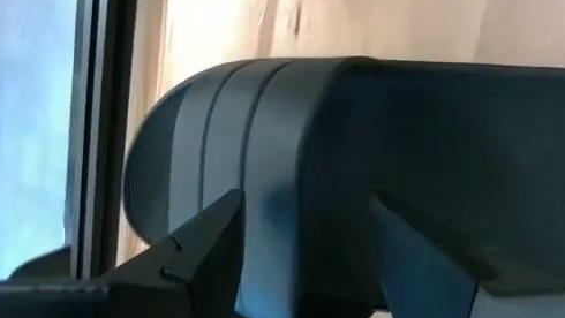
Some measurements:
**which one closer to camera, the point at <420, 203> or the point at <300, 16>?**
point at <420, 203>

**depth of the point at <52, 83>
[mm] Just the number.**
1592

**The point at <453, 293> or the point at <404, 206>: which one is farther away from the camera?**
point at <404, 206>

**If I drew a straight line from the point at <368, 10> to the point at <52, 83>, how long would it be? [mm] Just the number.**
1794

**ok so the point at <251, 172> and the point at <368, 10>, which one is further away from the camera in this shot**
point at <368, 10>

